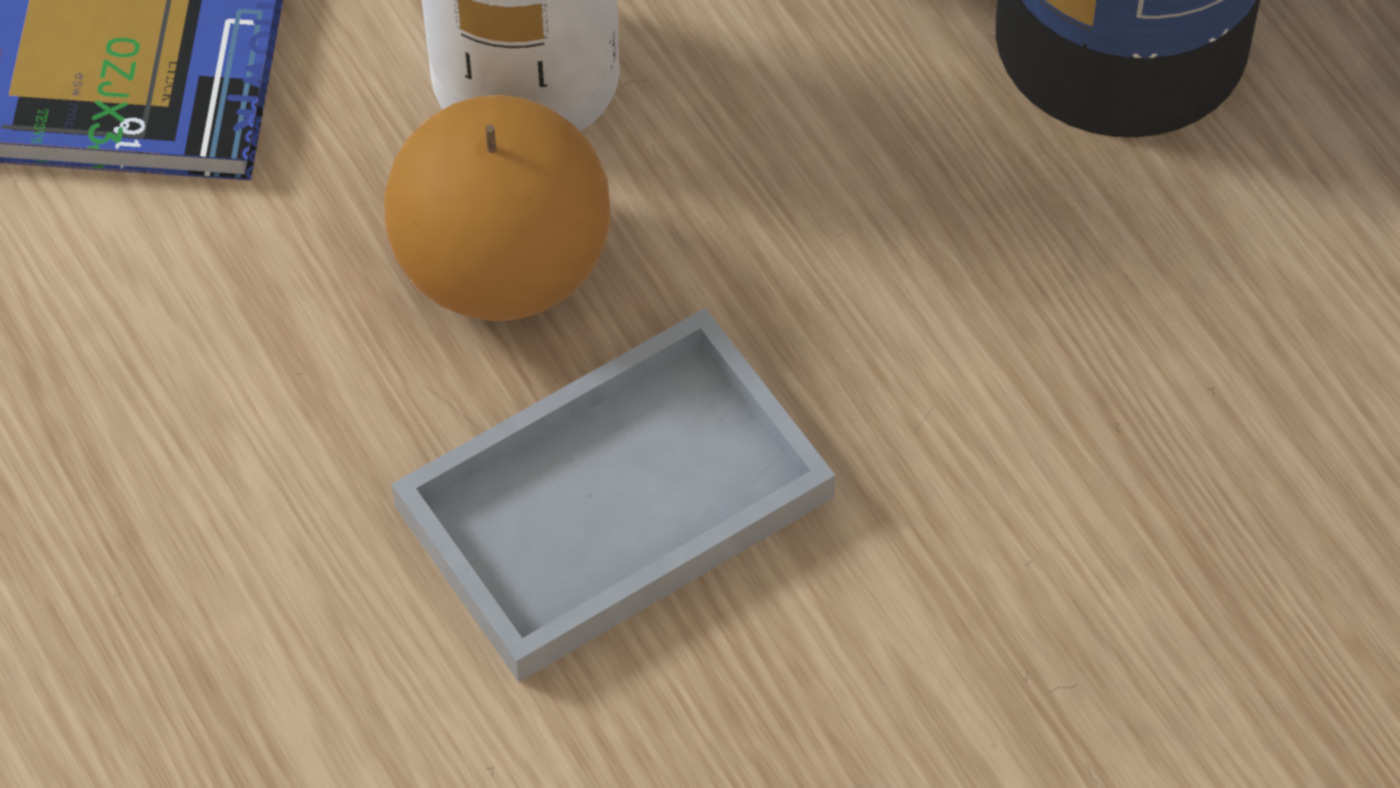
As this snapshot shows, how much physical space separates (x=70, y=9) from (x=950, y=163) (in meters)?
0.264

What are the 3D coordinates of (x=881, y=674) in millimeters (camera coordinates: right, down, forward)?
(49, 75, 1003)

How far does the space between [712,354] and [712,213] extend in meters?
0.052

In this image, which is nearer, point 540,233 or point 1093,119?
point 540,233

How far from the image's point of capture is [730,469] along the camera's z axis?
1.032 meters

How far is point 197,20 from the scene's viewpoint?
43.34 inches

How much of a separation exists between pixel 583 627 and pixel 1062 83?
0.219 m

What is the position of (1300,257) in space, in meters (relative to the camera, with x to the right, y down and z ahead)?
(0.172, -0.039, 1.070)

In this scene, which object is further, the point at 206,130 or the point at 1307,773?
the point at 206,130

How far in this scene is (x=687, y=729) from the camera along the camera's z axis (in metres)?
0.995

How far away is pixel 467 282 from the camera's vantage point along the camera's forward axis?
1.023 m

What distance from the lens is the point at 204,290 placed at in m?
1.066

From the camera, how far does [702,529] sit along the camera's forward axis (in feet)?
3.354

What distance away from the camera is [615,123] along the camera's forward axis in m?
1.095

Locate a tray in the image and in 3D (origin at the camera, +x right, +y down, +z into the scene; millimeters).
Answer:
[612,493], at (-24, 27, 1028)

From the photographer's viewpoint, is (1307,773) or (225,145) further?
(225,145)

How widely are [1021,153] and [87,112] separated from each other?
27.2 cm

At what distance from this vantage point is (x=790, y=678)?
1.003 meters
